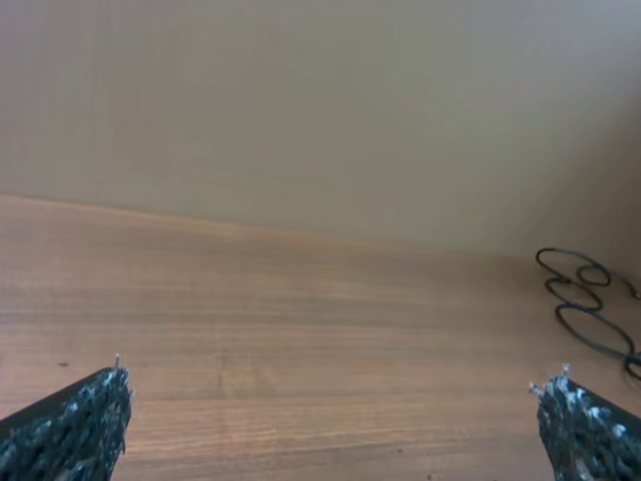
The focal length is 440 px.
Looking through the camera, point <290, 56> is about 22 inches away.
Along the camera's viewing axis, point <156, 297> is 17 inches out.
From the viewpoint of this photo, point <568, 458> is 3 inches away.
Along the camera's viewing axis, point <286, 87> is 23 inches out.
The picture puts point <395, 98> at a depth of 24 inches.
The distance between the camera and point <601, 342> comes out to 24 inches.
The distance between the camera and point <584, 59> comes out to 26 inches.
